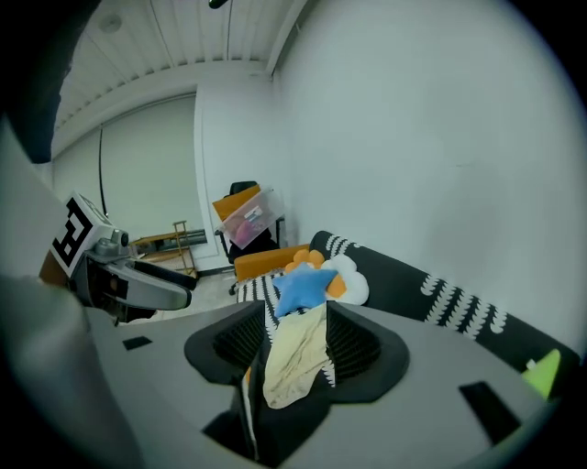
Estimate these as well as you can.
Operator: Depth estimate for the spot at pixel 329,190, please. No need to be exact.
Robot: Maybe 89 cm.
Operator: Compute the depth of the spot at pixel 327,178 in camera coordinates. No need to be exact.
Robot: It's roughly 89 cm from the lens.
Operator: What is the distance between the spot at pixel 240,208 and the spot at pixel 388,256, measured point to point? No need to be exact.
Robot: 107 cm
Operator: Does the spot at pixel 385,141 or the spot at pixel 257,210 sit farther from the camera?
Robot: The more distant is the spot at pixel 257,210.
